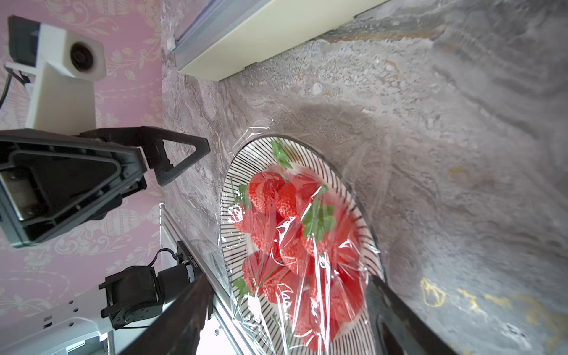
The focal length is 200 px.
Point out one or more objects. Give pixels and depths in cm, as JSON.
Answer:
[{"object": "plate", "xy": [246, 160], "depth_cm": 20.7}]

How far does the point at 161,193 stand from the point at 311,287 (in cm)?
68.1

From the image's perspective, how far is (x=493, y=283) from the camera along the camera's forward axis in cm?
10.8

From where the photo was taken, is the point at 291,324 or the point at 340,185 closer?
the point at 340,185

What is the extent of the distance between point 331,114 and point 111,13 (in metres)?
0.652

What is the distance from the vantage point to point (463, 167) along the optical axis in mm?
114

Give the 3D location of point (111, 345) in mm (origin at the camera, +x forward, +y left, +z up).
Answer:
(336, 292, -270)

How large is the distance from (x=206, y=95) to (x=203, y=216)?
0.215 meters

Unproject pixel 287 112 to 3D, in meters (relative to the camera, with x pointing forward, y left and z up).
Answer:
(0.210, -0.004, 0.060)

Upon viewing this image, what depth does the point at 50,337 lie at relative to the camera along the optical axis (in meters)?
0.291

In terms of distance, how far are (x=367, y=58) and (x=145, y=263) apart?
848 mm

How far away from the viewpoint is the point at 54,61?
150 millimetres

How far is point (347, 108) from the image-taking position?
0.162 meters

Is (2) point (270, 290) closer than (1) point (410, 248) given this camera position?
No

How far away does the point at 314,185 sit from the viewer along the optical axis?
0.477ft

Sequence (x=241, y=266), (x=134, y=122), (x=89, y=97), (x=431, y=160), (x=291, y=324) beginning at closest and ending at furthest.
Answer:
(x=431, y=160), (x=291, y=324), (x=89, y=97), (x=241, y=266), (x=134, y=122)

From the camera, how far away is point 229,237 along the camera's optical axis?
9.87 inches

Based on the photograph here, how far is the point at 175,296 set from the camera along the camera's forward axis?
0.403m
